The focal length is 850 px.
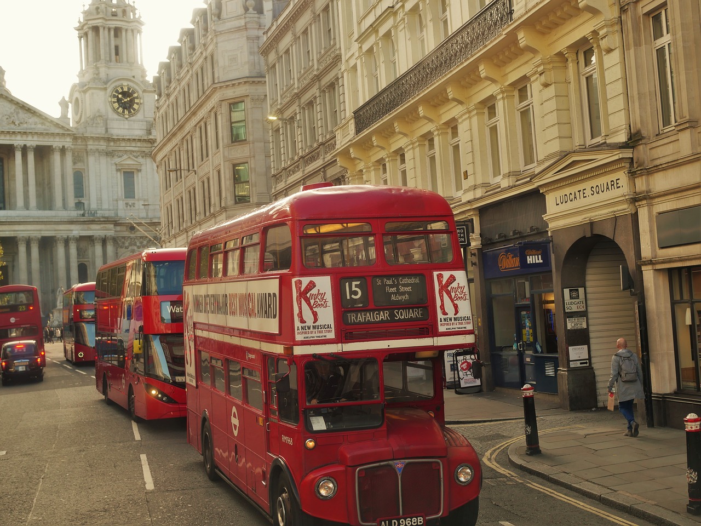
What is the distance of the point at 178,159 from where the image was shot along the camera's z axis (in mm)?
66250

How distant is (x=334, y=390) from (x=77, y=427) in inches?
556

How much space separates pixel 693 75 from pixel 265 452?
1009cm

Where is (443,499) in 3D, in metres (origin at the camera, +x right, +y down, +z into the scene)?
(0.95, 2.40, 8.57)

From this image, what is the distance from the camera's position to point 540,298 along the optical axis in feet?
67.8

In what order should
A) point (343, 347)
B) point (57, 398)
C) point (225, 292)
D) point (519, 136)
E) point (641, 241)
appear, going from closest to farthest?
point (343, 347)
point (225, 292)
point (641, 241)
point (519, 136)
point (57, 398)

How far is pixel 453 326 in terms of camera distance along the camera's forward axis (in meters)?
9.29

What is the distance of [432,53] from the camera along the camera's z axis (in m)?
24.4

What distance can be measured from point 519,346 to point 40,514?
43.2 ft

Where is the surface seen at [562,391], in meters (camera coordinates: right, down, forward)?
(4.69, 2.85, 18.77)

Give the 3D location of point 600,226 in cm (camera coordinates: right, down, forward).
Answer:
(514, -76, 1739)

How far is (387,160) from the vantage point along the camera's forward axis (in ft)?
96.6

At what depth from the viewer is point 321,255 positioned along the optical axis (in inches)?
359

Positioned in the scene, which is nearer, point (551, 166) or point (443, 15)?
point (551, 166)

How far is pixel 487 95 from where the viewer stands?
22.5m

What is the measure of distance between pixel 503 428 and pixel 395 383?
7831 mm

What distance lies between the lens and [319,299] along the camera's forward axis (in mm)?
8930

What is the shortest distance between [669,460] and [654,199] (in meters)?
5.30

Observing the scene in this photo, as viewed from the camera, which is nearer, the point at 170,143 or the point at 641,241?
the point at 641,241

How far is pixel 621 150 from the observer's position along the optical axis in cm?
1611

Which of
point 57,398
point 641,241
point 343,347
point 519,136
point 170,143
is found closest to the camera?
point 343,347

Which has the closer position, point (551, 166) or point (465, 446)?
point (465, 446)

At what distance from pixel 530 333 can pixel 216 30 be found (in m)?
37.8
